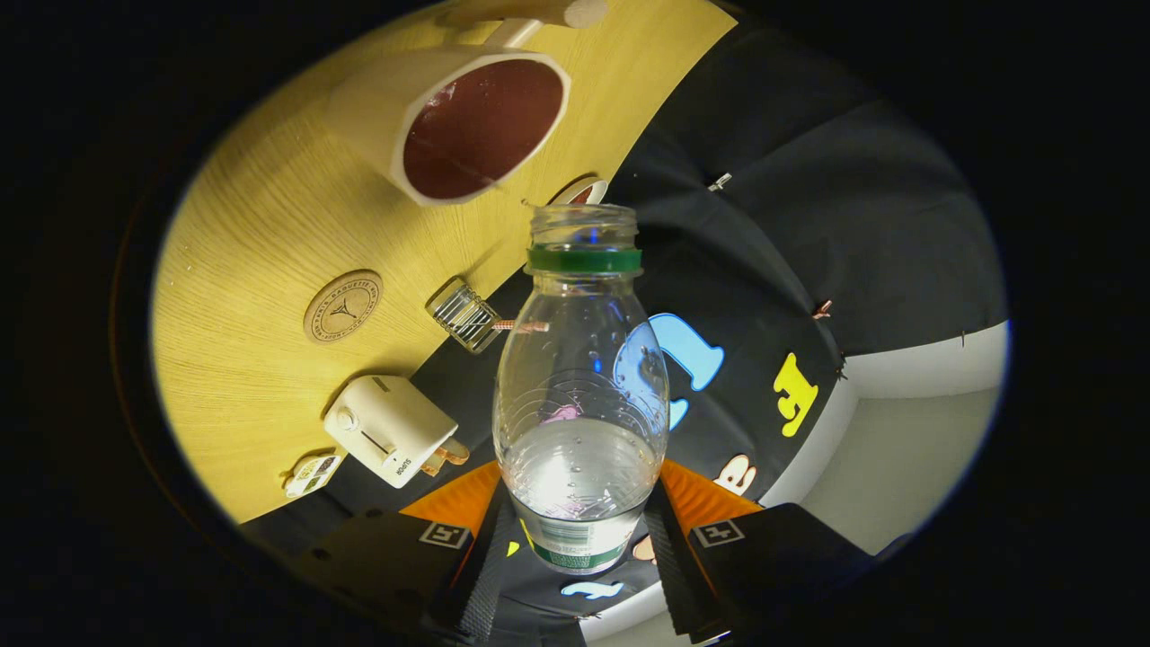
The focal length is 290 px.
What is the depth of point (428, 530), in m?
0.06
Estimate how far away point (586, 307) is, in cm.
8.3
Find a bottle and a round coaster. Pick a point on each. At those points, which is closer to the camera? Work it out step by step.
Bottle: at (580, 380), depth: about 8.2 cm
Round coaster: at (345, 302), depth: about 20.6 cm
Comparison: 8.2 < 20.6
Answer: bottle
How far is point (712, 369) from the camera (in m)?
0.83
